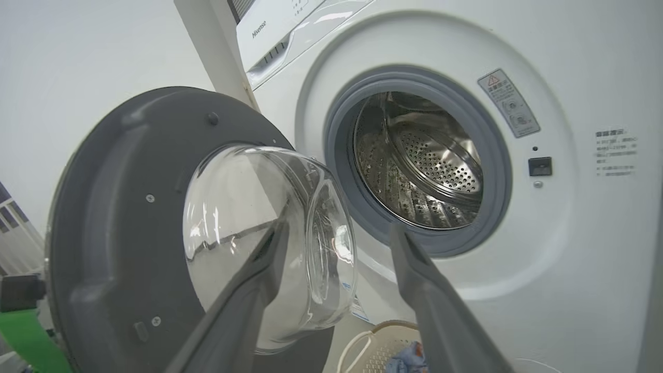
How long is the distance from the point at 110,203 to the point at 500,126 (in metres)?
0.365

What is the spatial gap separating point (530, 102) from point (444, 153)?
0.419 meters

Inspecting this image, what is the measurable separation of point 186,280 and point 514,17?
360 mm

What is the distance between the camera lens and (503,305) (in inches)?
14.57

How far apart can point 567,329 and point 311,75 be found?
0.510 meters

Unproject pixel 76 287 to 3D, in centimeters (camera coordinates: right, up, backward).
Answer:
(-16.0, -6.4, -15.5)

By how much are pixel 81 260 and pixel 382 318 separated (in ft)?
2.005

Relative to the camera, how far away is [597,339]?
29.7 cm

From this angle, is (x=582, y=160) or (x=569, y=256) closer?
(x=582, y=160)

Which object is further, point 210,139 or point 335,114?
point 335,114

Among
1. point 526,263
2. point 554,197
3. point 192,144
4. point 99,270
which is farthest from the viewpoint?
point 526,263

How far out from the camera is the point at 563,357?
0.338 m

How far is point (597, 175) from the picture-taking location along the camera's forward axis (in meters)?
0.231

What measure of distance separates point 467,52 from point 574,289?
0.987 feet

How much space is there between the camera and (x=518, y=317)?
0.362m

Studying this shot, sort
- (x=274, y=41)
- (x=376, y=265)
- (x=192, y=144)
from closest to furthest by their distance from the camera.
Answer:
(x=192, y=144) < (x=274, y=41) < (x=376, y=265)

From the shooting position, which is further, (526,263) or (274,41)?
(274,41)

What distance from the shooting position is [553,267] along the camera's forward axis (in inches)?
11.73

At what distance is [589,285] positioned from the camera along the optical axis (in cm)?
27.8

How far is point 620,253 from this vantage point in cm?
24.4

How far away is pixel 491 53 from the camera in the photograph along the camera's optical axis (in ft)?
0.836

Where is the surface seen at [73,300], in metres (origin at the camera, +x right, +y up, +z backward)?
(-0.160, -0.071, -0.153)

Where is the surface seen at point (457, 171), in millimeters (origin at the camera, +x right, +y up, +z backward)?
(324, 37, -656)
